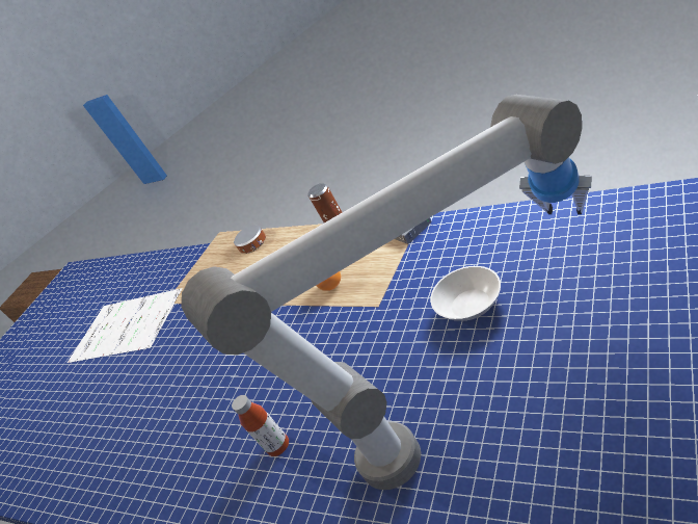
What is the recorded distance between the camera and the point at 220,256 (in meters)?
1.70

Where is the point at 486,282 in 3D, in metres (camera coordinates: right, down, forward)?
(0.262, 0.038, 1.151)

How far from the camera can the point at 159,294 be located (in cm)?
169.1

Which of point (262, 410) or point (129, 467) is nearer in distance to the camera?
point (262, 410)

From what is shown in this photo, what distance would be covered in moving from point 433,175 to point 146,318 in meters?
1.12

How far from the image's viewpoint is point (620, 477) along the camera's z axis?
79.8cm

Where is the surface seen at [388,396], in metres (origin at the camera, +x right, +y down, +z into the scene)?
(0.071, 0.238, 1.069)

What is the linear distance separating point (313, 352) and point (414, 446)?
26.7 centimetres

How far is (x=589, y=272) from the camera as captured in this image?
107.9 cm

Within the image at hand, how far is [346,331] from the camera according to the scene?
1245mm

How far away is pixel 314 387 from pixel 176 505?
1.604 feet

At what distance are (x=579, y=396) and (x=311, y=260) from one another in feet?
1.60

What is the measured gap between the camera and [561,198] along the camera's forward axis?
0.90 meters

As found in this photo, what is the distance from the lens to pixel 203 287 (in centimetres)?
69.9

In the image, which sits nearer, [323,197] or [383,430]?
[383,430]

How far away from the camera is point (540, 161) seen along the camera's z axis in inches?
32.06

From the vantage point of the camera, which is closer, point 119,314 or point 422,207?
point 422,207

